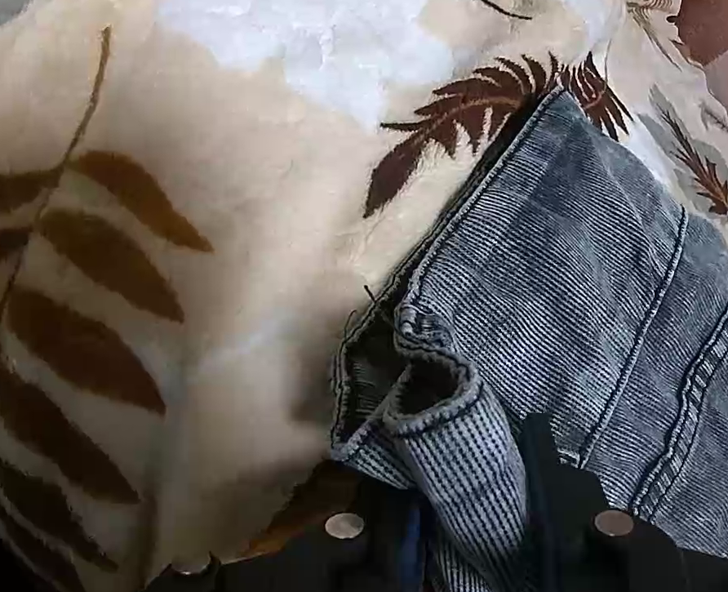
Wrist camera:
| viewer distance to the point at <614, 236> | 13.8 centimetres. |
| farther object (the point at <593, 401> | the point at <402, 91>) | The point at <402, 91>. |
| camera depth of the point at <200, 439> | 9.9 centimetres. |
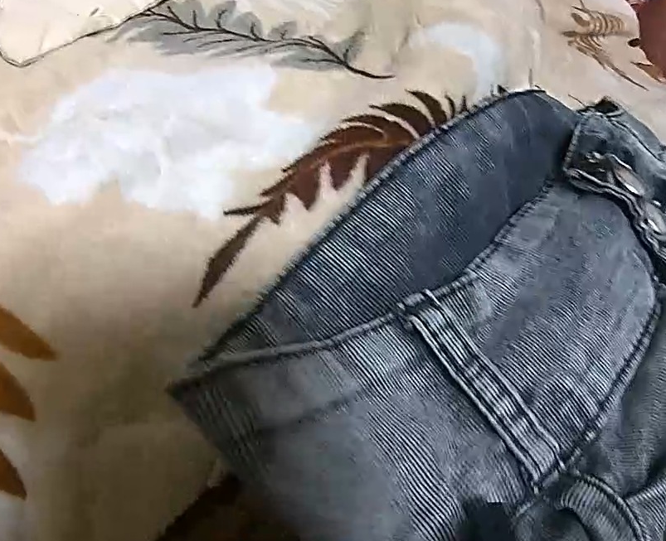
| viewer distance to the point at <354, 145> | 16.9 centimetres. |
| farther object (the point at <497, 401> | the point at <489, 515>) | The point at <497, 401>. |
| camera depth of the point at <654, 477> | 11.6 centimetres. |
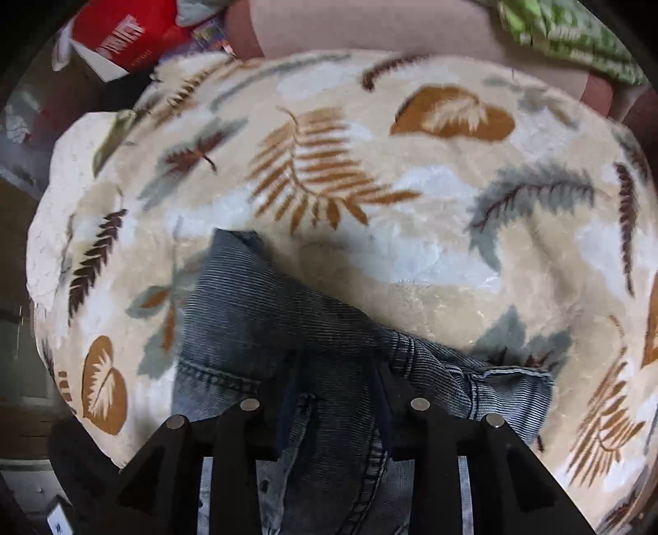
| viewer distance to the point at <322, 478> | 9.8 centimetres. |
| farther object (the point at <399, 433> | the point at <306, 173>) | The point at <306, 173>. |
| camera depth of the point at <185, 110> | 28.9 centimetres. |
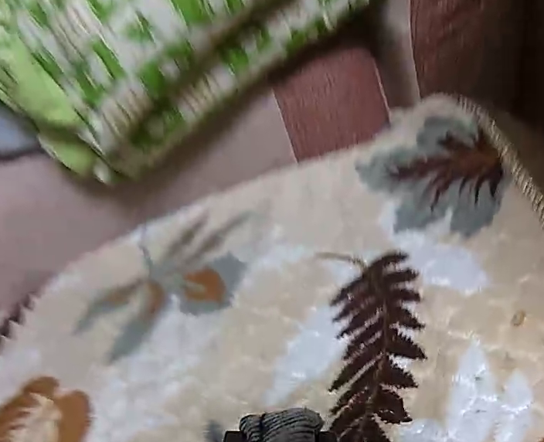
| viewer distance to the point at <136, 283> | 38.8 centimetres. |
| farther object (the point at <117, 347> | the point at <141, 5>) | The point at <117, 347>. |
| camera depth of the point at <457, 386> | 23.2 centimetres. |
